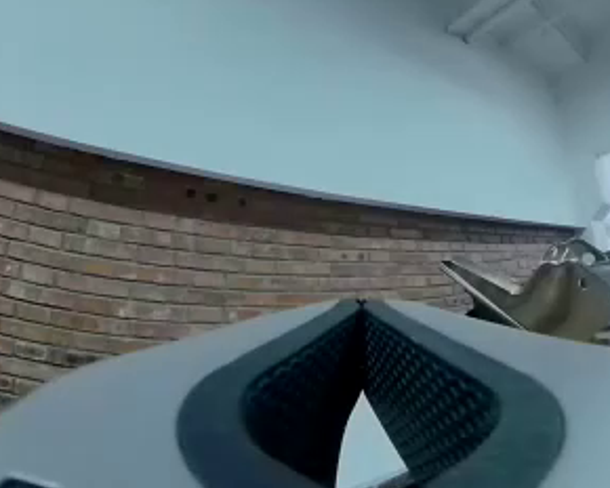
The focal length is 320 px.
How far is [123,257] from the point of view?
3.501 ft

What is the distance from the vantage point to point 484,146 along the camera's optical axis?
1.782 metres

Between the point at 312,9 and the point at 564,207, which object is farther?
the point at 564,207

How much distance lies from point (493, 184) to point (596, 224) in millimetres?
1843

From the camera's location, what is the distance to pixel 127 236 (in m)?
1.078

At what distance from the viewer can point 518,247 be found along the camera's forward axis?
6.684 feet

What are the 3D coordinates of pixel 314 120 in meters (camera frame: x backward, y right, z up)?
(-1.260, 0.028, 0.506)

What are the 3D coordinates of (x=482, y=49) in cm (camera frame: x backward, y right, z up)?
(-198.2, 144.1, 154.6)

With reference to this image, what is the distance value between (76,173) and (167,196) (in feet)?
1.068

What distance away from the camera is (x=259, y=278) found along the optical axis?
125.9 cm

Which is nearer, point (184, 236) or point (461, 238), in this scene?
point (184, 236)

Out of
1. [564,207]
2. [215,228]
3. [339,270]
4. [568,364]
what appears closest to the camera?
[568,364]

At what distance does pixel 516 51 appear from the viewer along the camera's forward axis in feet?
7.447

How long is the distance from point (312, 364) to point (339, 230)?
4.414 feet

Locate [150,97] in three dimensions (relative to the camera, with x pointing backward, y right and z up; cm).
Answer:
(-99.4, -55.2, 46.5)

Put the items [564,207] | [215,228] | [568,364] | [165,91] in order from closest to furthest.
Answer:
1. [568,364]
2. [165,91]
3. [215,228]
4. [564,207]

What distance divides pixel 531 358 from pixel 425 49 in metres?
2.138

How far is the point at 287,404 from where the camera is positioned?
0.264 ft

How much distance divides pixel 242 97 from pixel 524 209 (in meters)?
1.977

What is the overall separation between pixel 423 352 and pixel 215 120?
116.1 cm

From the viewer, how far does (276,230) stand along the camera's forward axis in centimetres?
130.2

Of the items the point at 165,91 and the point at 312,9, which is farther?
the point at 312,9

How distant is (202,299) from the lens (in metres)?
1.166
